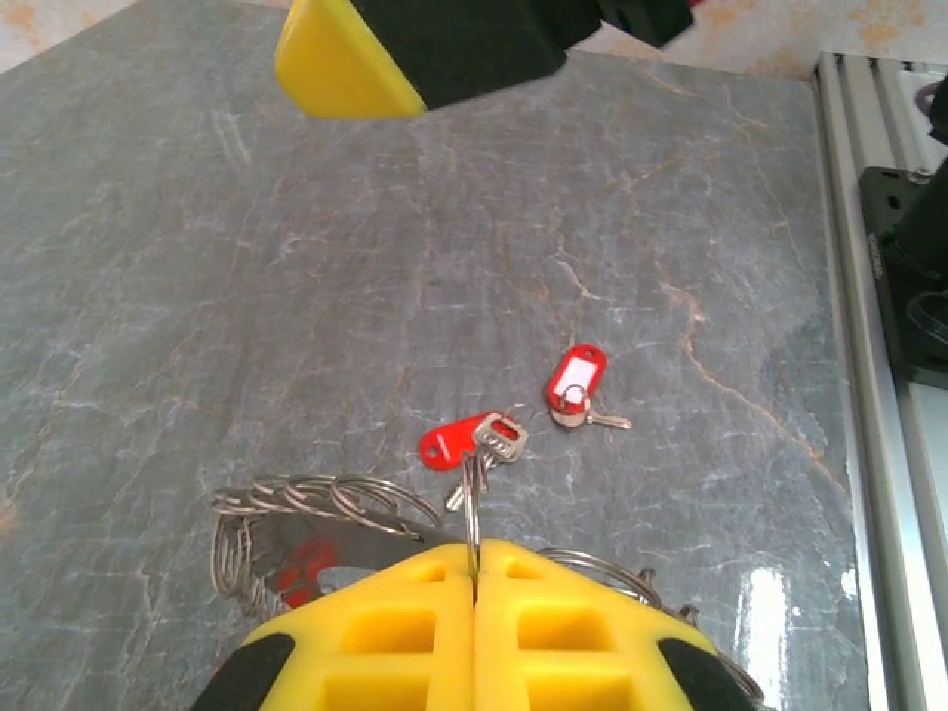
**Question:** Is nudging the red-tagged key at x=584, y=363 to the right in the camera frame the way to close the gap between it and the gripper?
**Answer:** No

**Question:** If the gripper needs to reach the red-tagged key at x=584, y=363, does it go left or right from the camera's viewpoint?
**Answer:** Right

